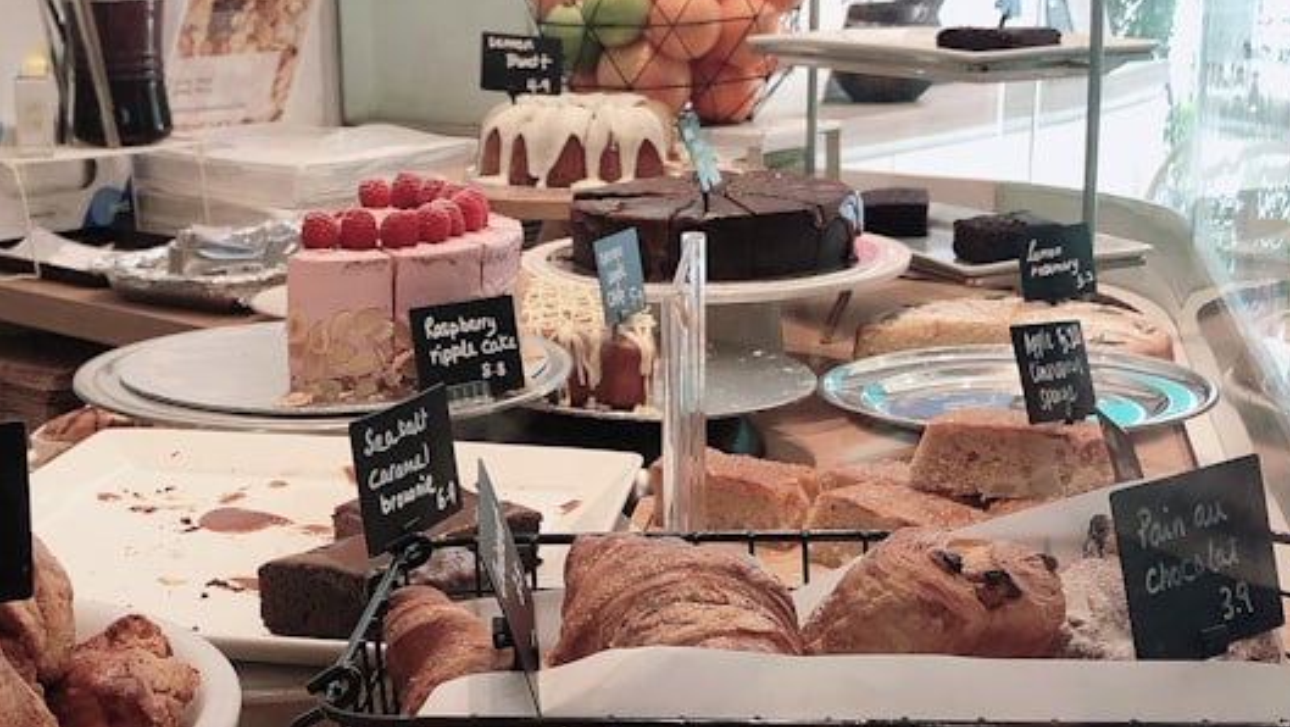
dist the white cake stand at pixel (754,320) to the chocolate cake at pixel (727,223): 0.10 metres
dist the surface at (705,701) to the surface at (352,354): 1.01 metres
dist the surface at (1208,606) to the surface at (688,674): 0.20 metres
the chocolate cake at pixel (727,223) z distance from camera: 2.07 metres
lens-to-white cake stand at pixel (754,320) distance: 2.15 metres
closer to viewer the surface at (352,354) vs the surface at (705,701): The surface at (705,701)
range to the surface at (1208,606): 1.04 metres
